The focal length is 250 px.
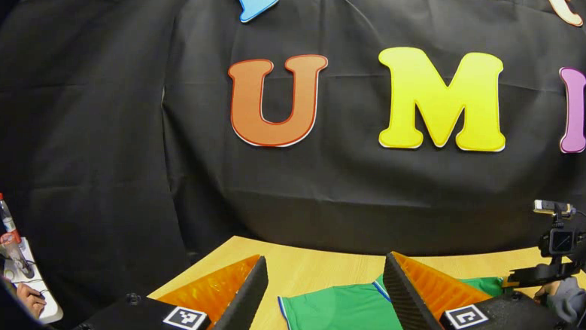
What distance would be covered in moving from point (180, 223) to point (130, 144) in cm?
35.9

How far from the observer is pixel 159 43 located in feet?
2.269

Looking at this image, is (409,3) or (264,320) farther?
(409,3)

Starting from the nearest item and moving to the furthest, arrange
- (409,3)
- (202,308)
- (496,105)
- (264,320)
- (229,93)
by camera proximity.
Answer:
(202,308) → (264,320) → (496,105) → (409,3) → (229,93)

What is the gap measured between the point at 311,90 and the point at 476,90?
42.6 centimetres

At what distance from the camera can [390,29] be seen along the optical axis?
504 mm

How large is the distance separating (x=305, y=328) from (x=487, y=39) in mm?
863

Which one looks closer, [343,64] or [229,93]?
[343,64]

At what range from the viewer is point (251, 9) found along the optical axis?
66.8 centimetres

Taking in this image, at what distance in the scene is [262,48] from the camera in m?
0.651

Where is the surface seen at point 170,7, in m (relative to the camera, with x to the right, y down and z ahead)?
(-0.549, -0.724, 0.692)

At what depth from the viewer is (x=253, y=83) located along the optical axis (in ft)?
2.160

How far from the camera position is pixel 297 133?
0.619 m

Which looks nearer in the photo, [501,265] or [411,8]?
[501,265]

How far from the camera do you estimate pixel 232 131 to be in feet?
2.273

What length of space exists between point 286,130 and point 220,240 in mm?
493

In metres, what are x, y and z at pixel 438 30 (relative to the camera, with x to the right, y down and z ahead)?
(0.368, -0.408, 0.453)

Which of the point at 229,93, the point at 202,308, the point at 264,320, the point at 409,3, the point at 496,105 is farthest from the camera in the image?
the point at 229,93

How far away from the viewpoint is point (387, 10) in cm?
49.9

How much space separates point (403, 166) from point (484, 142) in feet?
0.721

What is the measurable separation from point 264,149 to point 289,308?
0.454 metres

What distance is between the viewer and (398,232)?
1.800 ft

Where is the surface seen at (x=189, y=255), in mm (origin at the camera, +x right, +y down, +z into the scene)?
(-402, 379, 790)
